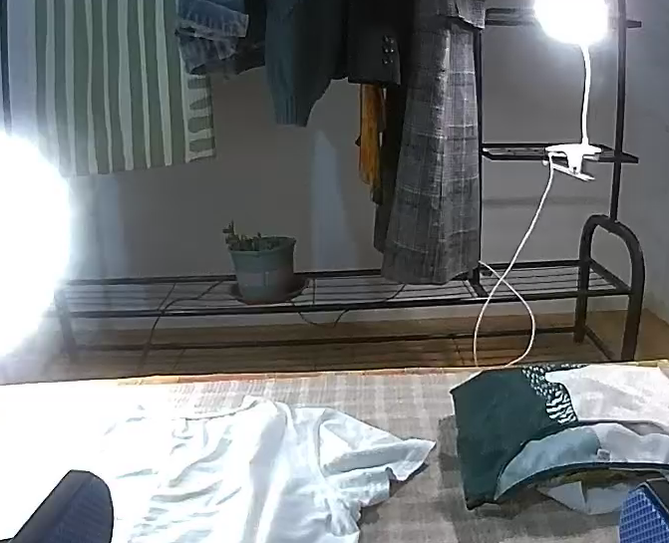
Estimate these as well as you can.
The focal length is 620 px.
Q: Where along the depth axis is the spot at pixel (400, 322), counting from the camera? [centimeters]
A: 175.8
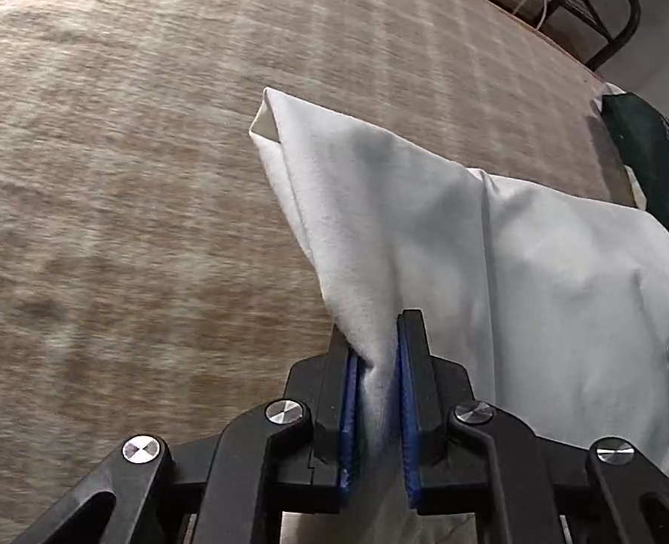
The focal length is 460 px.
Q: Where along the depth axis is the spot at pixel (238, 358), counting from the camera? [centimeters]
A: 17.6
